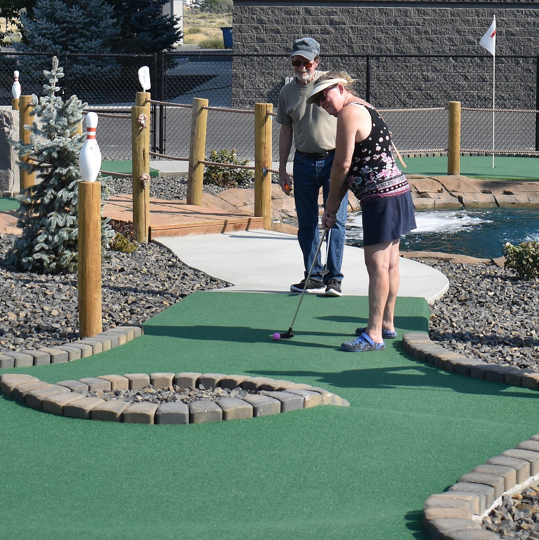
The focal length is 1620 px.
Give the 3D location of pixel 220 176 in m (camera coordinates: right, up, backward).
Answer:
(-0.70, 1.34, -23.27)

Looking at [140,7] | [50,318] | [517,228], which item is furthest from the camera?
[140,7]

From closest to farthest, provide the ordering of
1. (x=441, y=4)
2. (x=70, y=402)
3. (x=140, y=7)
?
1. (x=70, y=402)
2. (x=441, y=4)
3. (x=140, y=7)

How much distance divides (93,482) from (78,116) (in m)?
7.59

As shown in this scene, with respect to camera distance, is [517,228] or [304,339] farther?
[517,228]

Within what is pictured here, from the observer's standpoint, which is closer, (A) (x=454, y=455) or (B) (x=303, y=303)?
(A) (x=454, y=455)

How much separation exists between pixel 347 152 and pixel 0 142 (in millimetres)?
12028

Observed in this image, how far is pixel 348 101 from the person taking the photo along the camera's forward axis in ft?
30.0

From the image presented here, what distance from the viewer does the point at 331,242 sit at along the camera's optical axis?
1193 cm

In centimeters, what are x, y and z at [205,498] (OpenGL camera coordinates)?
(-23, -83, -585)

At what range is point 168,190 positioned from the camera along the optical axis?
2214cm

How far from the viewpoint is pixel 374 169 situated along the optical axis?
9.23 m

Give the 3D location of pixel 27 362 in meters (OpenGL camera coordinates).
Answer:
(-1.39, -0.53, -9.30)

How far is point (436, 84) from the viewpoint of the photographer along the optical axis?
39.3m

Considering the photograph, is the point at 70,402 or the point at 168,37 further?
the point at 168,37

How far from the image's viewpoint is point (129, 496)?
19.3 ft

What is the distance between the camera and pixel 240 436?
7.00 m

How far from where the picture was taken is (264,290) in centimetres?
1268

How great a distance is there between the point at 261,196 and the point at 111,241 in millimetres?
2945

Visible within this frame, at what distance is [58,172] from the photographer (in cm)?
1311

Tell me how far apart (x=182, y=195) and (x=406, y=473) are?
1553 cm

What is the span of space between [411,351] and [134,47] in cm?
4035

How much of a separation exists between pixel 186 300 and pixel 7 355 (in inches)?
117
